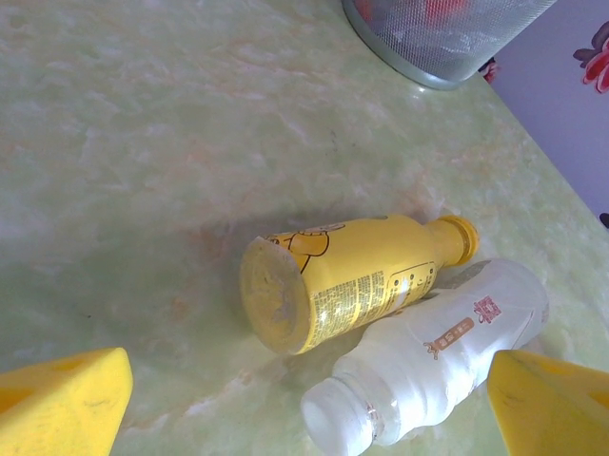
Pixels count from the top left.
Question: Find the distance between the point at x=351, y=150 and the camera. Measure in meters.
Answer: Approximately 0.361 m.

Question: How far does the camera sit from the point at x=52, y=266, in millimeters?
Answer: Estimated at 207 mm.

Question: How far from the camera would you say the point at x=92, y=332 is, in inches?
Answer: The depth is 7.9 in.

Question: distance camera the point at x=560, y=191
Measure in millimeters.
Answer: About 511 mm from the camera.

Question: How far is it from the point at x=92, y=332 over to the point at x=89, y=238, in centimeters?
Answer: Somewhere around 5.6 cm.

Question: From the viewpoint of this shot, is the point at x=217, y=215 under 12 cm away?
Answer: Nope

